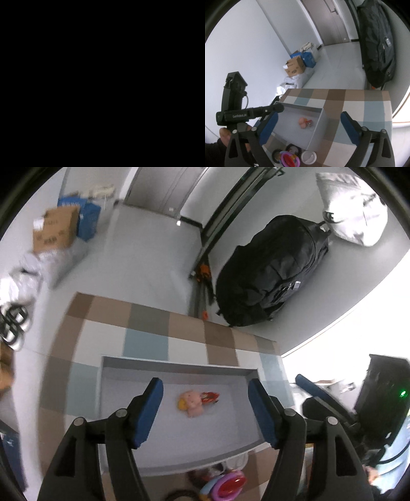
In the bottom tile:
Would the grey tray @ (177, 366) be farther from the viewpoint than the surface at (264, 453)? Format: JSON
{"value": false}
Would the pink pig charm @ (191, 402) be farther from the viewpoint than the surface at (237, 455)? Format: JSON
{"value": true}
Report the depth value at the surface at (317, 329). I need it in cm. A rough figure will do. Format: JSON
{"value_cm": 37}
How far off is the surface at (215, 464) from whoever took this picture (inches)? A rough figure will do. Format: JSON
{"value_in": 6}
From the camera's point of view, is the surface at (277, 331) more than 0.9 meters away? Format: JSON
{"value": false}
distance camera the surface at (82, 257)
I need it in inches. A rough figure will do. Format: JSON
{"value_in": 26}
